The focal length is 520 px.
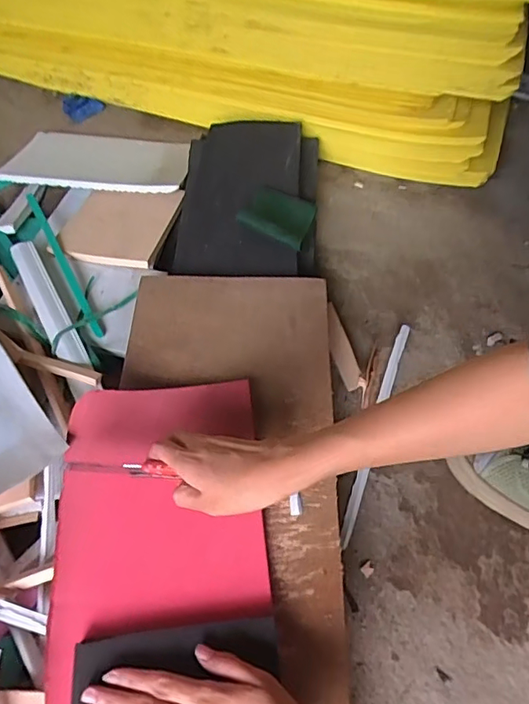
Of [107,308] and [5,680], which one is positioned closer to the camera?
[5,680]

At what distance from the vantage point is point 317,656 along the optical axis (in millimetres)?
421

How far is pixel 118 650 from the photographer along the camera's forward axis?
1.281 feet

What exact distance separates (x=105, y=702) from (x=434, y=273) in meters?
0.626

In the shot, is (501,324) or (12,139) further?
(12,139)

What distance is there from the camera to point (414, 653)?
486 mm

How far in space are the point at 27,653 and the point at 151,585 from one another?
4.42 inches

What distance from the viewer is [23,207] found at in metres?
0.742

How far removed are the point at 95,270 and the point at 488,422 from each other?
518mm

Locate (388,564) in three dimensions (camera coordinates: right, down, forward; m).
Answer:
(0.126, 0.215, 0.526)

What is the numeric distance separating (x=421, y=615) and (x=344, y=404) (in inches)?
9.25

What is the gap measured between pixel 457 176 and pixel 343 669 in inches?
27.94

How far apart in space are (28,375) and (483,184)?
28.58 inches

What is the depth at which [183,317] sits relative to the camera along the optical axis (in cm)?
60.0

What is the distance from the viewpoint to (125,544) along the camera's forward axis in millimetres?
444

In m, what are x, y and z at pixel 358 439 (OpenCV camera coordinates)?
(0.067, 0.062, 0.370)

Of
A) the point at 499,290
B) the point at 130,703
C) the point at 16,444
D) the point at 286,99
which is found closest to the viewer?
the point at 130,703

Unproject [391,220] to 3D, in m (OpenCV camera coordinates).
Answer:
(0.195, -0.202, 0.800)

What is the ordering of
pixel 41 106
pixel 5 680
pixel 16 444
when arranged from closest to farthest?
pixel 5 680
pixel 16 444
pixel 41 106

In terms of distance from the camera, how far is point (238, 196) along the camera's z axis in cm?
71.4

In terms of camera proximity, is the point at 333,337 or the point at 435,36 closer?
the point at 333,337

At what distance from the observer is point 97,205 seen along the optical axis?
2.450 ft

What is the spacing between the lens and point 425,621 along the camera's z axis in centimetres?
50.2
